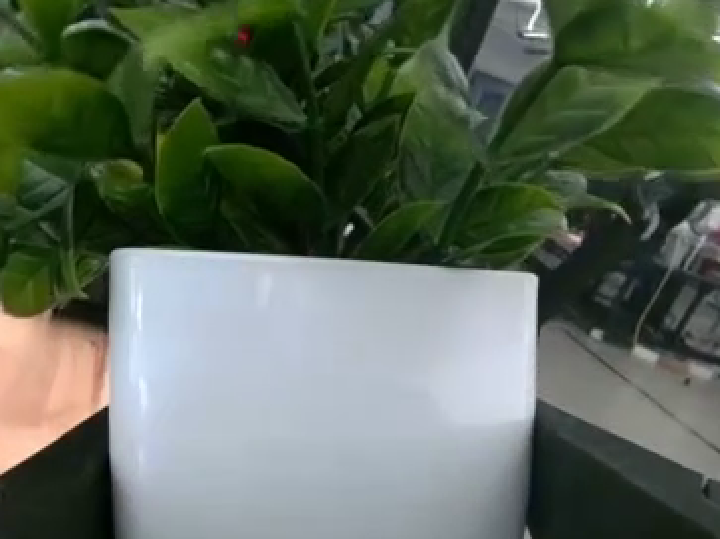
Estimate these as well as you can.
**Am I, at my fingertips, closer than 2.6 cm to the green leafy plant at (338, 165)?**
No

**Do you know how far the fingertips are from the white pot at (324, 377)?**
About 1.3 in

